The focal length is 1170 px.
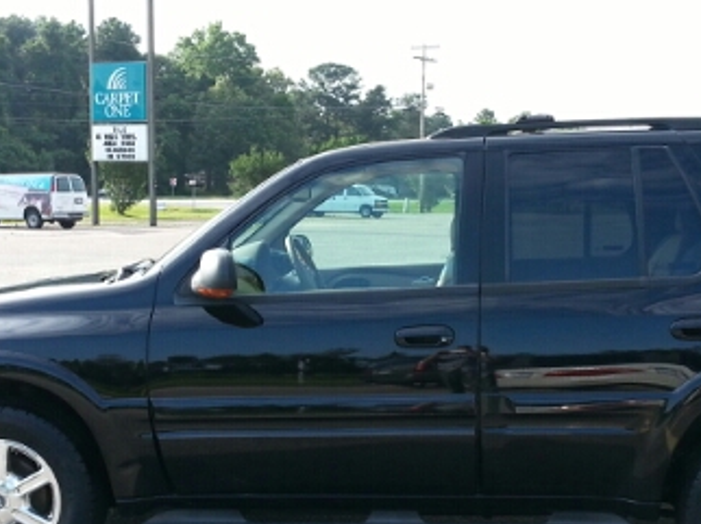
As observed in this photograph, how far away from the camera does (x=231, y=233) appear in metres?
4.64

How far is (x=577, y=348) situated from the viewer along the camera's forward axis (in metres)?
4.32

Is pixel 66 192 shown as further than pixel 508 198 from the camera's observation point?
Yes

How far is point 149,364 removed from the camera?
176 inches

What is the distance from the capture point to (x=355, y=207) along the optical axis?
463 centimetres

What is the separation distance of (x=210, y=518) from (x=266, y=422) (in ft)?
1.52

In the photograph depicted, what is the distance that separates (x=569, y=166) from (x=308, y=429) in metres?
1.44

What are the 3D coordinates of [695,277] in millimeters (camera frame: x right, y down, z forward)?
(1297, 58, 4376)

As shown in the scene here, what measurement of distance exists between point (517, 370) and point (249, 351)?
1011 millimetres

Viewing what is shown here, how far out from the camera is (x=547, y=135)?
4672mm

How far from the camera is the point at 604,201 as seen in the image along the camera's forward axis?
4.51 meters

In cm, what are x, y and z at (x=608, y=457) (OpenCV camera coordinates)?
(96, 73, 432)

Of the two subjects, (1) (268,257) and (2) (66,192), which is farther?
(2) (66,192)

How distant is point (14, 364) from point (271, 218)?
114 cm

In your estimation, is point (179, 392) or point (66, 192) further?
point (66, 192)

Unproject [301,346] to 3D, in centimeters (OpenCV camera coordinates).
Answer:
(-19, 32, 443)

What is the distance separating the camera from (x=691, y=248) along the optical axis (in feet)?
14.5

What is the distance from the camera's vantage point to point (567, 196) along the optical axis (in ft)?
14.9

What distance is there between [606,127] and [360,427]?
1589 mm

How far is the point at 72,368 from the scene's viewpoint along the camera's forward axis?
450cm

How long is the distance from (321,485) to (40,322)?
1.26 m
